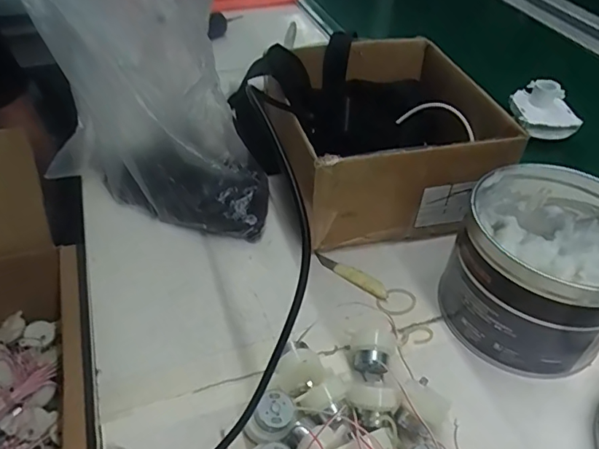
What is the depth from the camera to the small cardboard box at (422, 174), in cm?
50.5
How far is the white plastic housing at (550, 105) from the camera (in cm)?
61.3
